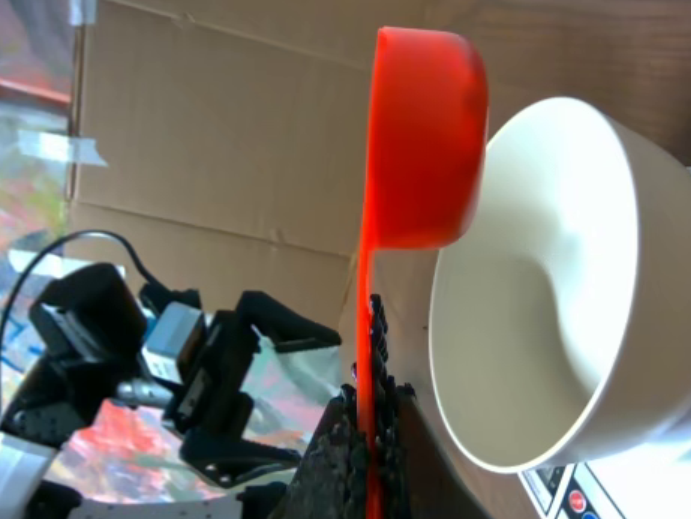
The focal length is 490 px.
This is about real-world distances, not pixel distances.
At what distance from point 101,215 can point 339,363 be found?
0.62 metres

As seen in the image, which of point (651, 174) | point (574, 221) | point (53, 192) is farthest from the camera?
point (53, 192)

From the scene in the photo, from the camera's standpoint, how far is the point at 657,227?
15.1 cm

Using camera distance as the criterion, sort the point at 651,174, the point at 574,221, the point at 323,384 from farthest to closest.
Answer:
1. the point at 323,384
2. the point at 574,221
3. the point at 651,174

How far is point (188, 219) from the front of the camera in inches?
40.26

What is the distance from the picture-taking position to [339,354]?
1.10m

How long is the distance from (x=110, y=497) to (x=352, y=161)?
1.12m

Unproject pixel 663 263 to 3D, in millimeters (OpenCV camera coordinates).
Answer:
(101, 1, 150)

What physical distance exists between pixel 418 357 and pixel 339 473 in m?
0.55

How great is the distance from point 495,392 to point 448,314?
54 mm

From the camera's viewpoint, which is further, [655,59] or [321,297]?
[321,297]

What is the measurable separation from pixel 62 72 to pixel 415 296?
2.577 ft

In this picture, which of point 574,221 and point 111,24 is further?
point 111,24

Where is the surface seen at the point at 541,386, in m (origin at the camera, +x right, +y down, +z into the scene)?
(0.110, 0.071, 0.268)

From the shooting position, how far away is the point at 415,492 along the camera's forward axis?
0.199ft

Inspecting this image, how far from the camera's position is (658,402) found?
6.51 inches

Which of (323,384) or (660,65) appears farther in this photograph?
(323,384)

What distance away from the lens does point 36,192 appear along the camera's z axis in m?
0.99

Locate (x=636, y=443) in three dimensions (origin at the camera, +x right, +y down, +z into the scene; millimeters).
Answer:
(113, 71, 186)

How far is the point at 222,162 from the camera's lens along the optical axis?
981mm

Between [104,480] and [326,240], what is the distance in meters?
0.91

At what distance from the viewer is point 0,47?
0.89 meters

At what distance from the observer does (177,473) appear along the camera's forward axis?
4.306 ft
